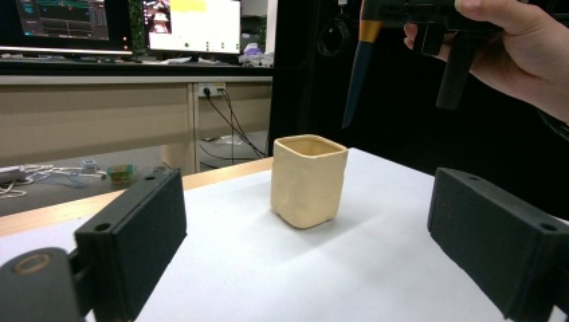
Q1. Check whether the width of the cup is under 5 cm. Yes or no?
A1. No.

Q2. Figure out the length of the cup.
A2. 13.9 cm.

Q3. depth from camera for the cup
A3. 35.3 cm.

